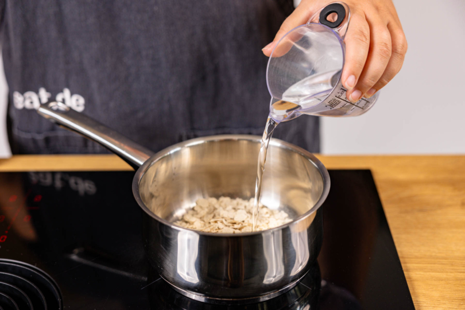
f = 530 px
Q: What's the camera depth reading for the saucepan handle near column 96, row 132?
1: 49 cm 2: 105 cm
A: 1
